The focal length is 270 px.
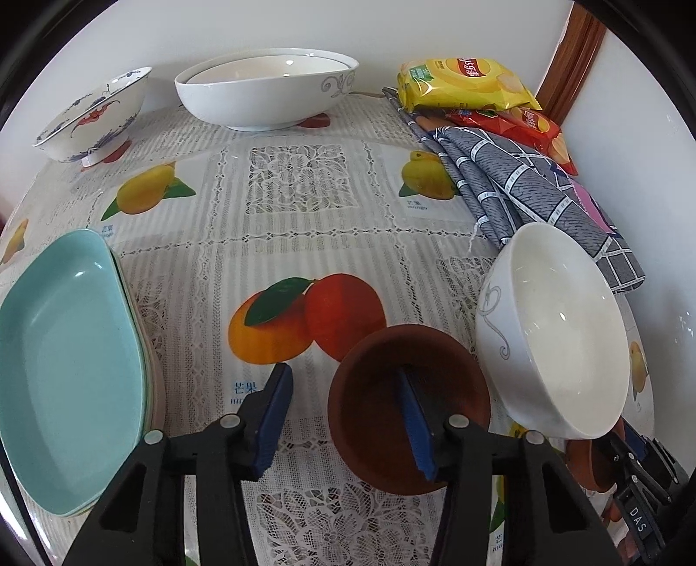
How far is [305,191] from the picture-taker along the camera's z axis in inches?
7.22

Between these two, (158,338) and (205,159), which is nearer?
(158,338)

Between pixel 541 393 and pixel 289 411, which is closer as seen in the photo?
pixel 541 393

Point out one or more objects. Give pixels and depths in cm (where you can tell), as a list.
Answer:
- small brown bowl (379, 436): 10.2 cm
- blue-and-red patterned bowl (92, 113)

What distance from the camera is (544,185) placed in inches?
5.49

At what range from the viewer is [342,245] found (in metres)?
0.165

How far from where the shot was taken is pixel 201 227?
15.6cm

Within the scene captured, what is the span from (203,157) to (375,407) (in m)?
0.232

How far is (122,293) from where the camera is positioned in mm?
87

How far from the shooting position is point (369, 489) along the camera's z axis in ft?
0.344

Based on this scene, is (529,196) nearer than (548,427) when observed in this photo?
No

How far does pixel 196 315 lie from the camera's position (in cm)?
13.0

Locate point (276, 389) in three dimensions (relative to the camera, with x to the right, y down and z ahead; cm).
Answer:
(-2.6, 3.2, 9.5)

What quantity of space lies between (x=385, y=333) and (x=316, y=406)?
49 mm

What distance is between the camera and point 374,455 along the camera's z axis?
0.094 meters

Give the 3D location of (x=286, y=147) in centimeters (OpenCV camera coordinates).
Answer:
(-5.0, -13.5, 20.1)

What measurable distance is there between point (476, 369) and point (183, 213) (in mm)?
205

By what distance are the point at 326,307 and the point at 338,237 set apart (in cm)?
5.0
